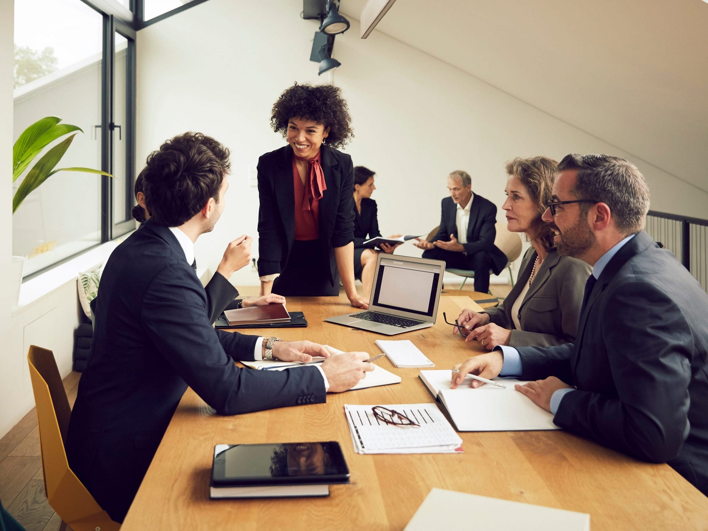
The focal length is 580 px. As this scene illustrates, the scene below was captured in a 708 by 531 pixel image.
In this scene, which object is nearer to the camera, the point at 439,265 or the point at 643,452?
the point at 643,452

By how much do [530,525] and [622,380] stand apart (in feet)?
1.46

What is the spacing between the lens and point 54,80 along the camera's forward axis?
4.16 metres

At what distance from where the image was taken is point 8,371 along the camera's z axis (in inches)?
112

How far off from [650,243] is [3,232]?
2650 mm

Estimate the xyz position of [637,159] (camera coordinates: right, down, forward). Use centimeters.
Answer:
(327, -123, 672)

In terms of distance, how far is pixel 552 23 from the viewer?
4.25 meters

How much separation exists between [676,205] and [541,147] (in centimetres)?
167

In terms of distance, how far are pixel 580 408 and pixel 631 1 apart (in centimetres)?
289

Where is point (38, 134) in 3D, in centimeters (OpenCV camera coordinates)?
(-154, -64, 284)

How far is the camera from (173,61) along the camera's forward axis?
261 inches

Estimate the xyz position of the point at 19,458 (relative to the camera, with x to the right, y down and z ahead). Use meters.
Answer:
(-1.50, 0.87, 2.62)

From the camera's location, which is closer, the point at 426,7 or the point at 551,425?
the point at 551,425

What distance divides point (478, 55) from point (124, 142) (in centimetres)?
389

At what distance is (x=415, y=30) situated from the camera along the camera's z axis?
6188mm

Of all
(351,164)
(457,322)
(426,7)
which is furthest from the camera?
(426,7)

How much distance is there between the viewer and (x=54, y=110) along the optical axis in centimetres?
417

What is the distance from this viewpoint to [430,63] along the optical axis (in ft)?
22.5

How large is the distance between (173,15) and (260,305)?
537 centimetres

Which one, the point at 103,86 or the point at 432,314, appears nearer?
the point at 432,314

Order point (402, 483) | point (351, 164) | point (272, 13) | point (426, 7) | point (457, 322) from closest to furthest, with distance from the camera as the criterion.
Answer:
point (402, 483) → point (457, 322) → point (351, 164) → point (426, 7) → point (272, 13)

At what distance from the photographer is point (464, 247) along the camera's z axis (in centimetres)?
552

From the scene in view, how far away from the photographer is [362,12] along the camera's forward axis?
11.4 feet
